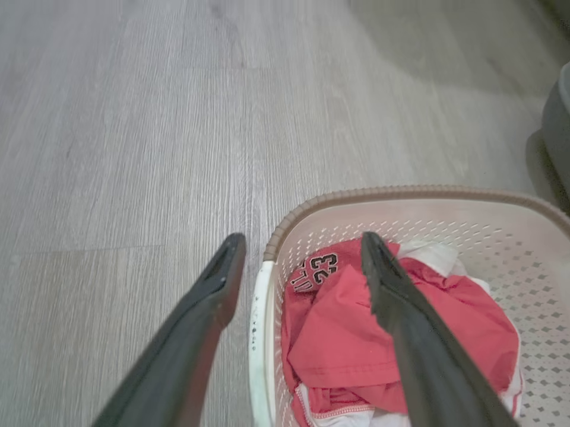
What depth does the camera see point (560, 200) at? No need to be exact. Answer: From the look of it, point (560, 200) is 0.41 metres from the camera.
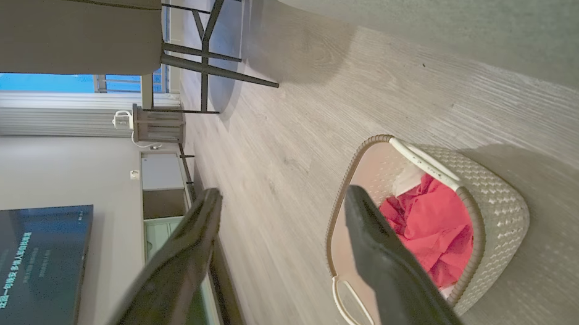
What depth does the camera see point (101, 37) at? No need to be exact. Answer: From the look of it, point (101, 37) is 0.79 metres from the camera.
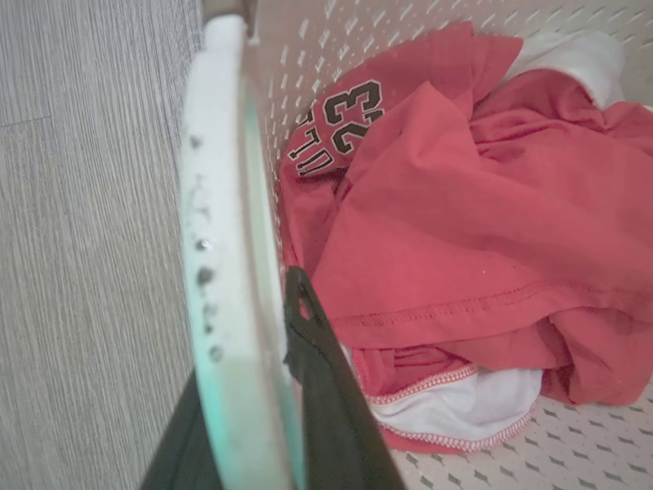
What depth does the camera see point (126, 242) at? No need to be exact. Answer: From the look of it, point (126, 242) is 0.21 metres from the camera.
